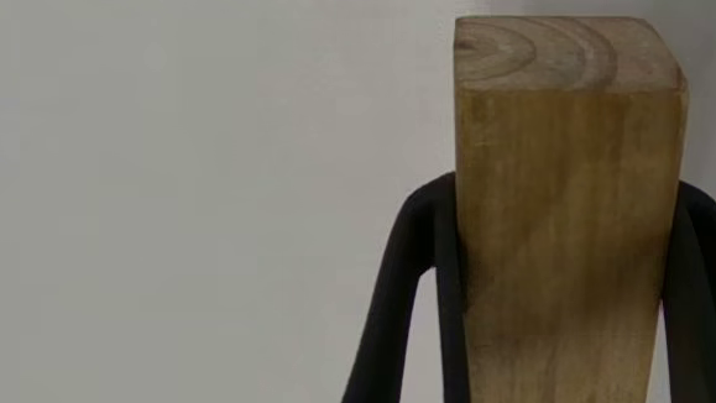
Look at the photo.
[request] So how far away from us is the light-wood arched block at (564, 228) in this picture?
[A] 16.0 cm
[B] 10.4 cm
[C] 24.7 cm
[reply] B
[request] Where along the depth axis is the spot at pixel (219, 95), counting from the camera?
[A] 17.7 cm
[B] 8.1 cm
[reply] A
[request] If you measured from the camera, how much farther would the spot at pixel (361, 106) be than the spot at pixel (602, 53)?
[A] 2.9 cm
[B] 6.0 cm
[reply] B
